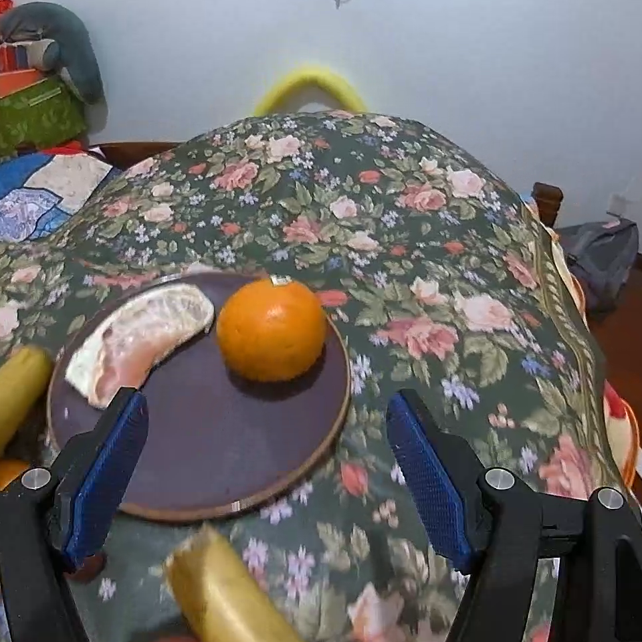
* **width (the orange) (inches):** 2.6
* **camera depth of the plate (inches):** 8.8
